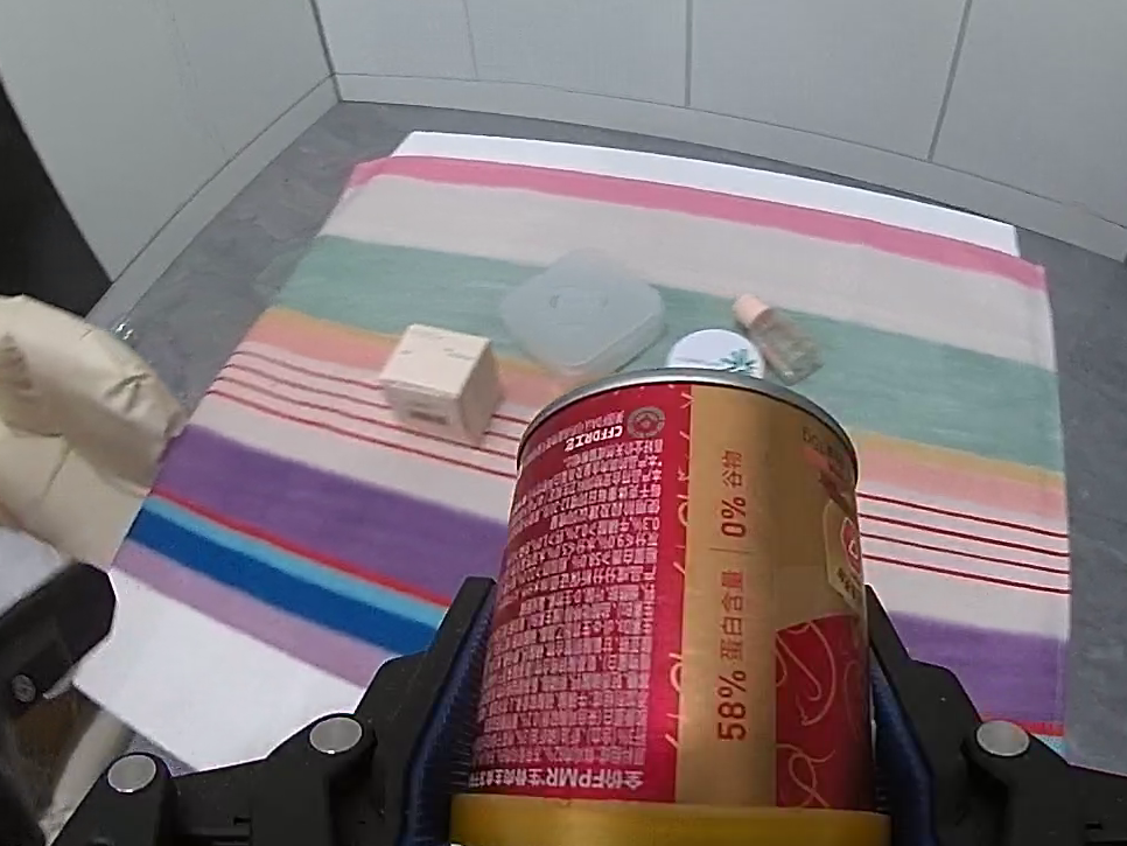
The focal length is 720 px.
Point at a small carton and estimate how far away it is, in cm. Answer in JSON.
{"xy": [439, 379], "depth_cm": 37.4}
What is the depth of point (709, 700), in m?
0.072
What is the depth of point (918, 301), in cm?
47.6
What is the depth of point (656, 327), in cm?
44.2
